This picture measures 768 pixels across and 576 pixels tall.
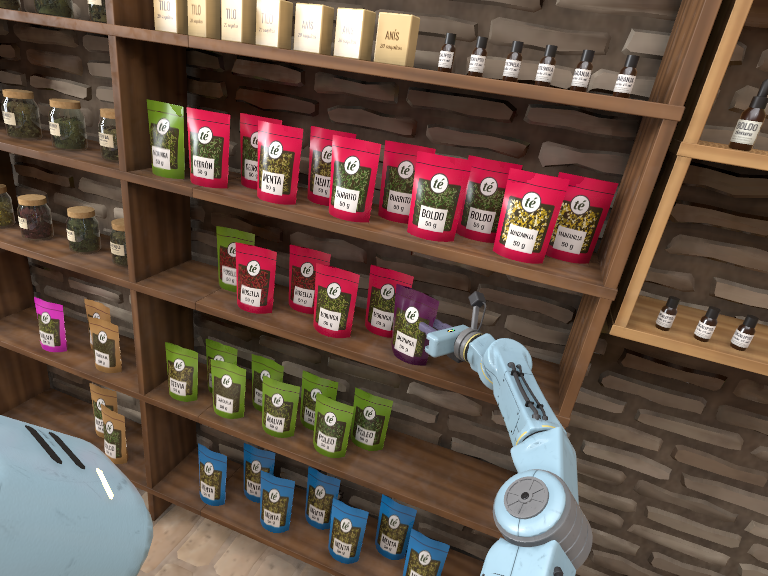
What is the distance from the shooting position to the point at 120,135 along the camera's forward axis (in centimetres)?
110.7

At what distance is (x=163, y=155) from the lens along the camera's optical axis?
44.23 inches

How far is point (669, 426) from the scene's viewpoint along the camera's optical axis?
1139mm

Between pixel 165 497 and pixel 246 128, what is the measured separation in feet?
3.883

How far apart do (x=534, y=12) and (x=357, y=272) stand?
710 mm

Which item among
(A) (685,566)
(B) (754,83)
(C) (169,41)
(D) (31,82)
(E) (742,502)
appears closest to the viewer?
(B) (754,83)

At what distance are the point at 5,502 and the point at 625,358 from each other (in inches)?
47.40

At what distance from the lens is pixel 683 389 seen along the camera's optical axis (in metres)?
1.108

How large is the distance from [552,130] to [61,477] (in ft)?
3.481

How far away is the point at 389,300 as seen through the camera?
114.7 centimetres

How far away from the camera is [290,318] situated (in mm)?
1196

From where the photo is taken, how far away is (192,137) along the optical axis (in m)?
1.093

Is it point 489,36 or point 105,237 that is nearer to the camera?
point 489,36

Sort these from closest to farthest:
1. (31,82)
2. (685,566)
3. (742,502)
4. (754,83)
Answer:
1. (754,83)
2. (742,502)
3. (685,566)
4. (31,82)

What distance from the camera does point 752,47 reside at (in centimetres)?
86.1

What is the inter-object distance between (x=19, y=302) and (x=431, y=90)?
5.300 ft

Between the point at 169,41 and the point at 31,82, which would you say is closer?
the point at 169,41

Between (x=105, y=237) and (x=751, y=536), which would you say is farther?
(x=105, y=237)

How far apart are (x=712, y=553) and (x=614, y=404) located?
481mm

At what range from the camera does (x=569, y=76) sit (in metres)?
0.960

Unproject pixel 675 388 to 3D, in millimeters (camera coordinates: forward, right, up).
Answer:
(1113, 676, -233)

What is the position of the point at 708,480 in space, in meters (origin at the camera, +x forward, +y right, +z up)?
(1.161, 0.785, -0.466)

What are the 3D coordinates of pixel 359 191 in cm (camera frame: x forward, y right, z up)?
(99.6, -5.1, 20.0)
